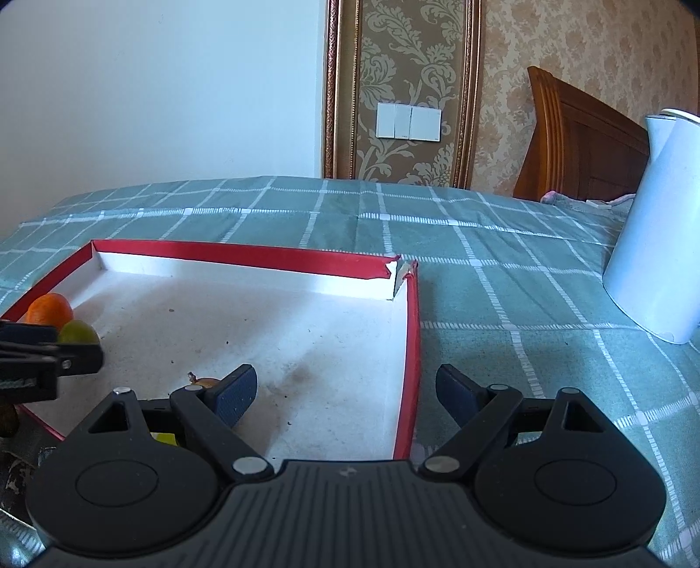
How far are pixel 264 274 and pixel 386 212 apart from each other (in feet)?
0.73

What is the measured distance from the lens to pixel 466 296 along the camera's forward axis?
0.27 m

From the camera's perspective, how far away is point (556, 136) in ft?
2.43

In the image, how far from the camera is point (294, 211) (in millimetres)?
412

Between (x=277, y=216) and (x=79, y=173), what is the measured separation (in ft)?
2.42

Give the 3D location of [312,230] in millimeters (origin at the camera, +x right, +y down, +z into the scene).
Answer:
(-39, -67, 360)

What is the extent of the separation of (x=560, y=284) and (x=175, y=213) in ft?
1.61

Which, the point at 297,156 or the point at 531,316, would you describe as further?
the point at 297,156

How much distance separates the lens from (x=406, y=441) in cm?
11.9

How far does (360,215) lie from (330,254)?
0.18 metres

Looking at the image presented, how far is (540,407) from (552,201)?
911 mm

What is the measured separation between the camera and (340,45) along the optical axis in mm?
572

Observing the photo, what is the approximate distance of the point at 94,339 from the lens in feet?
0.54

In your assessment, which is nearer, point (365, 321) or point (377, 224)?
point (365, 321)

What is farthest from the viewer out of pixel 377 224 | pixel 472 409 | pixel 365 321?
pixel 377 224

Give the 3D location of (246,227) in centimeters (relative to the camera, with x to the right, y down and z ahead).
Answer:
(-11.8, -7.4, 36.6)

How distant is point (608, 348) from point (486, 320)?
12.0cm

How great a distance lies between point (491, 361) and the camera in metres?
0.20

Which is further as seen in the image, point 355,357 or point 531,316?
point 531,316

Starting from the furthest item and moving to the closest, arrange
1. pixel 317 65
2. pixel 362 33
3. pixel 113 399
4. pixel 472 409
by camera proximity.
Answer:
1. pixel 317 65
2. pixel 362 33
3. pixel 472 409
4. pixel 113 399

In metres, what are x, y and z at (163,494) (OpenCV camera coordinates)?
(-0.033, 0.036, 0.043)

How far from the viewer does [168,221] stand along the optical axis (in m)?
0.38

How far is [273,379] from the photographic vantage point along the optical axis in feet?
0.60
